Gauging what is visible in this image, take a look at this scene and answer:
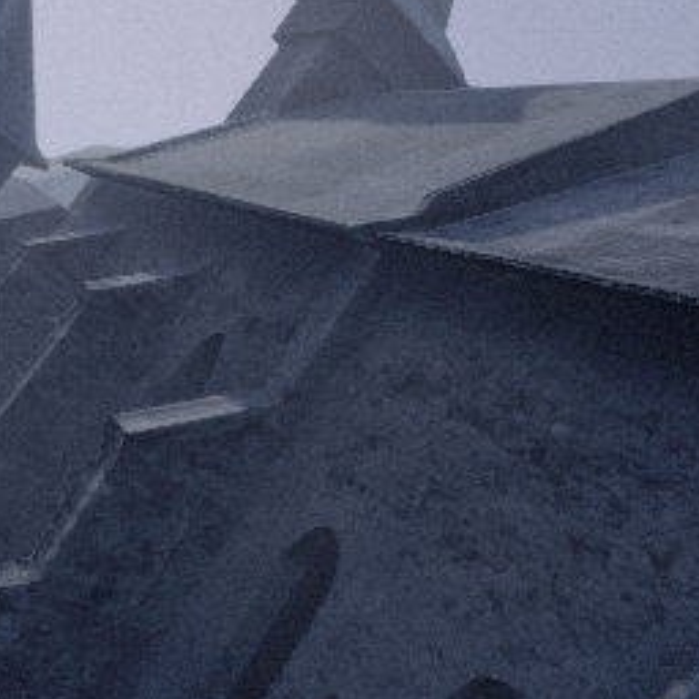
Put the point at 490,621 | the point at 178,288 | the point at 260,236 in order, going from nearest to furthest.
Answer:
the point at 490,621 → the point at 260,236 → the point at 178,288

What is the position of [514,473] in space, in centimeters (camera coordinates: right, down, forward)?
(146, 107, 741)

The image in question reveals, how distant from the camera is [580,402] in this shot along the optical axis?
7.27 m

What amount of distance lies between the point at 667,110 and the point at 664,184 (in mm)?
1972

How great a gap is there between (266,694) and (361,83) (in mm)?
18538

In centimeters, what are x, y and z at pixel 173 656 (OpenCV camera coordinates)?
(-179, 326, 969)

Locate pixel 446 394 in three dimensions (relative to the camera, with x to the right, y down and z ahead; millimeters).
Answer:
(1007, 441, 8616)

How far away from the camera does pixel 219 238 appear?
45.8ft

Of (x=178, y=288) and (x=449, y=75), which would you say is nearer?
(x=178, y=288)

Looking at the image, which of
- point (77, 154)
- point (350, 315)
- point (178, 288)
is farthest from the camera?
point (77, 154)

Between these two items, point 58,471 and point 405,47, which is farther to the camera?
point 405,47

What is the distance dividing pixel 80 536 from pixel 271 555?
1924mm

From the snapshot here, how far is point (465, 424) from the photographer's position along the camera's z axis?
26.8 feet

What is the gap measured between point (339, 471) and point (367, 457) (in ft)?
1.29

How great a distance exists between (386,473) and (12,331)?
10643 millimetres

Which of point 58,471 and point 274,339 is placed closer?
point 274,339

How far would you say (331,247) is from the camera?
441 inches

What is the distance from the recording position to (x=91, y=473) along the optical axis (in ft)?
31.9

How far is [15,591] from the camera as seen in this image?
9202mm

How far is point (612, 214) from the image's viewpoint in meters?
9.74

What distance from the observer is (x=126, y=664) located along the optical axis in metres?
9.88

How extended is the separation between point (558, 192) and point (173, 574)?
21.9 ft

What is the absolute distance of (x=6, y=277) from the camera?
16.9 metres
